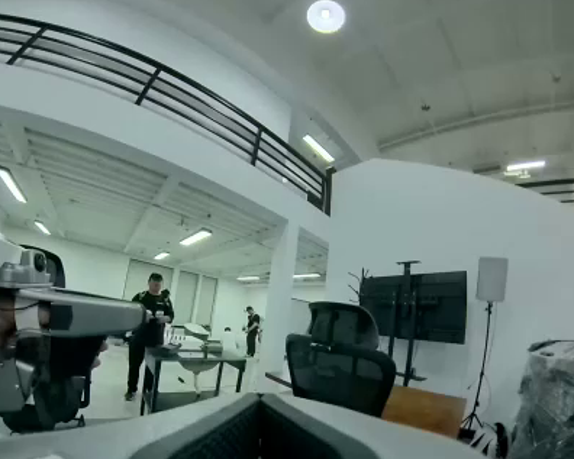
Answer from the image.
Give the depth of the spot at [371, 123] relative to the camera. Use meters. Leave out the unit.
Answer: 5.497
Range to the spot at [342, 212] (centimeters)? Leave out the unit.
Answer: 336.9
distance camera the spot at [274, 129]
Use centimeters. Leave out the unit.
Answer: 336.4
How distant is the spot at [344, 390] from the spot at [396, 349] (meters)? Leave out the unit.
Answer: 1.656
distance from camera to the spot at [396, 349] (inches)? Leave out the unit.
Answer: 74.6
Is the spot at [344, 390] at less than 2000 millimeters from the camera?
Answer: Yes.
